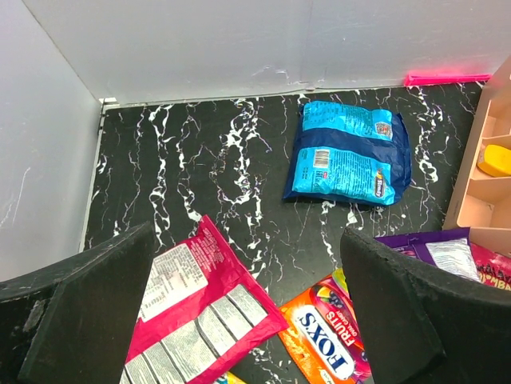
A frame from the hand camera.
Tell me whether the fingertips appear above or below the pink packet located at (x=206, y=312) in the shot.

Above

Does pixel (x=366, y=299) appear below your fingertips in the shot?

Yes

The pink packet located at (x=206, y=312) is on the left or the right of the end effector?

Left

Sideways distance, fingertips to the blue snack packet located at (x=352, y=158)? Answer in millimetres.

156 mm to the right

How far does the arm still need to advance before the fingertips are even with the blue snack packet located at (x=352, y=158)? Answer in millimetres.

268 mm

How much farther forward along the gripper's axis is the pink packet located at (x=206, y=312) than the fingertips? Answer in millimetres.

62 mm

